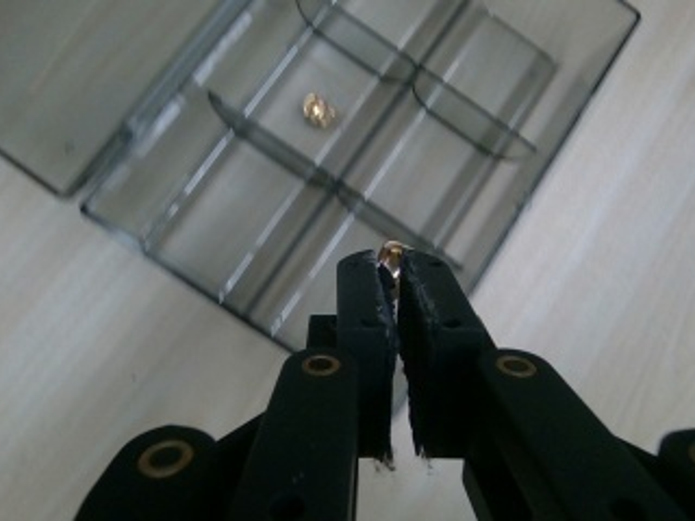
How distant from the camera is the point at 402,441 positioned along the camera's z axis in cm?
19.9

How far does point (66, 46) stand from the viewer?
20.0cm

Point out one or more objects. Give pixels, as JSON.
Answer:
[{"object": "smoky clear-plastic compartment box", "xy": [246, 200]}]

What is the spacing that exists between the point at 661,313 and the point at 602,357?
0.122ft

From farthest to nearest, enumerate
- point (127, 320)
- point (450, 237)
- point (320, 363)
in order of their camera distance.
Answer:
point (450, 237) → point (127, 320) → point (320, 363)

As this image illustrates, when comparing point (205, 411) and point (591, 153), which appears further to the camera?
point (591, 153)

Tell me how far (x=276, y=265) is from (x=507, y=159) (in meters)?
0.12

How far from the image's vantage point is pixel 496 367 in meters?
0.07

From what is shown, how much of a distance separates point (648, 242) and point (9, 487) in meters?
0.29

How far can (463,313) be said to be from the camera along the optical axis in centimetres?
8.2

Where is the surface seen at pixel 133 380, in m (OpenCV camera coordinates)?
(-0.085, 0.048, 0.187)

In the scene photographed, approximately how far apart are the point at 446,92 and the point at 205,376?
0.17 meters

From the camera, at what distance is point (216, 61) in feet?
0.68

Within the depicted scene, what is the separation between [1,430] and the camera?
180 mm

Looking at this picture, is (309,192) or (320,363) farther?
(309,192)

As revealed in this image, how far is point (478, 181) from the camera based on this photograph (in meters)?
0.22

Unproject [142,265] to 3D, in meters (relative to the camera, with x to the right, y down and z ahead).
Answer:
(-0.084, 0.002, 0.193)

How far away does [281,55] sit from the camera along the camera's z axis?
0.21 meters
